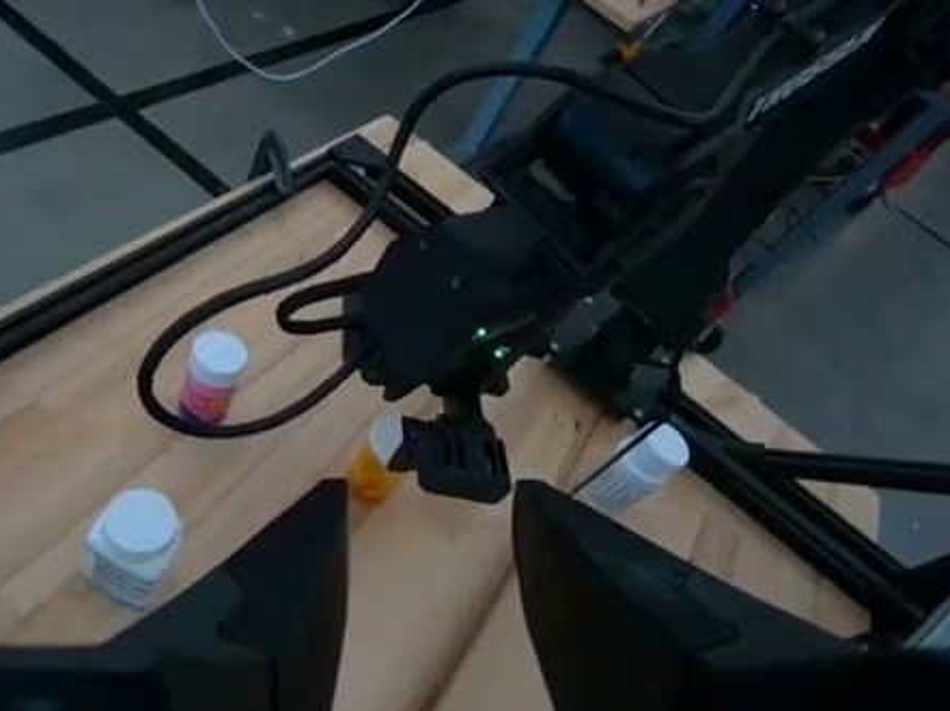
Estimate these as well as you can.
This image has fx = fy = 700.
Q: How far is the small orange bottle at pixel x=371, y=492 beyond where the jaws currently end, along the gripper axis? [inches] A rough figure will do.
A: Approx. 15 in.
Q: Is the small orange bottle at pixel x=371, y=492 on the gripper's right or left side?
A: Left.
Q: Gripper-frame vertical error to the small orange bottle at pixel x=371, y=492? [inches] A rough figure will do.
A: Down: 8 in.
